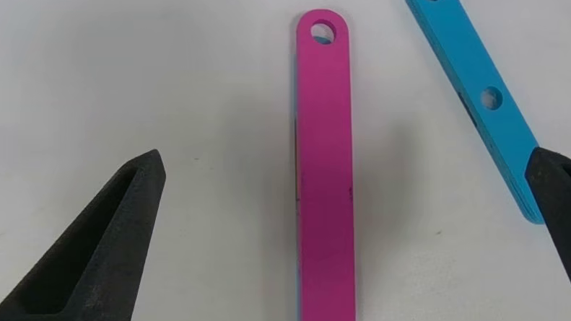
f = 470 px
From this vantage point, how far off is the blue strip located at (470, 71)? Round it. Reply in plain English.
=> The depth of the blue strip located at (470, 71) is 19 cm.
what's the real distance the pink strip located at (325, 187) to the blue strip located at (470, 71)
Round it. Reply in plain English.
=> A straight line from the pink strip located at (325, 187) to the blue strip located at (470, 71) would be 8 cm long.
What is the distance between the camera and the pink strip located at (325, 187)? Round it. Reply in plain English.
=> Looking through the camera, the pink strip located at (325, 187) is about 17 cm away.
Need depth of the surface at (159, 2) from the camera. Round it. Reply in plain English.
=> From the lens, the surface at (159, 2) is about 18 cm away.
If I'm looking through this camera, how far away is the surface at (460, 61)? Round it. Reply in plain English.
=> The estimated depth of the surface at (460, 61) from the camera is 19 cm.
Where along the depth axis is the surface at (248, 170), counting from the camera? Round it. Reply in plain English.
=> From where the picture was taken, the surface at (248, 170) is about 17 cm away.
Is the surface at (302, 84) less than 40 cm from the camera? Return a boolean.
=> true
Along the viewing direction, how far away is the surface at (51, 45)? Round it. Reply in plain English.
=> The surface at (51, 45) appears at a camera distance of 17 cm.
